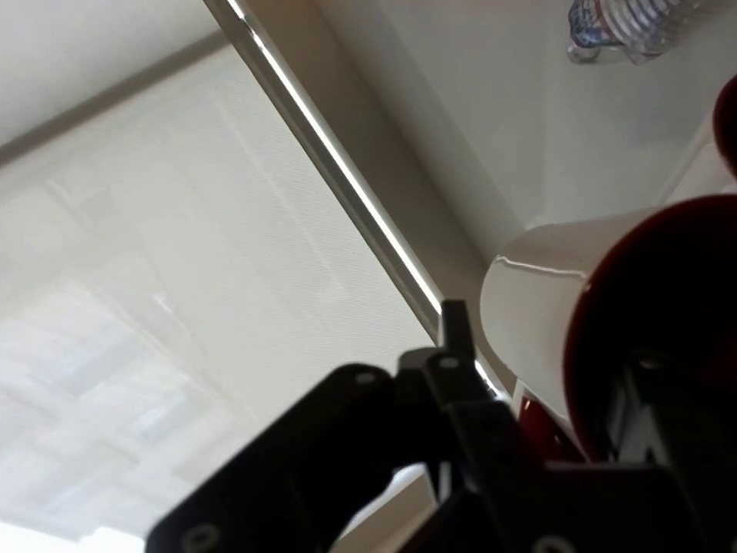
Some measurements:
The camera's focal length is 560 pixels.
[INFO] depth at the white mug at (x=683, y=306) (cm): 19
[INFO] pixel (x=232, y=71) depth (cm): 110
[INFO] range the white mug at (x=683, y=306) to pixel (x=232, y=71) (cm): 106
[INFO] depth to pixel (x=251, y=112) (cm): 111
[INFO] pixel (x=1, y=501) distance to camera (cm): 109
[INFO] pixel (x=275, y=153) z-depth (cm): 111
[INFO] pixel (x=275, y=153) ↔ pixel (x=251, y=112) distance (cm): 9
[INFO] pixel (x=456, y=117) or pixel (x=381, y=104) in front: pixel (x=456, y=117)
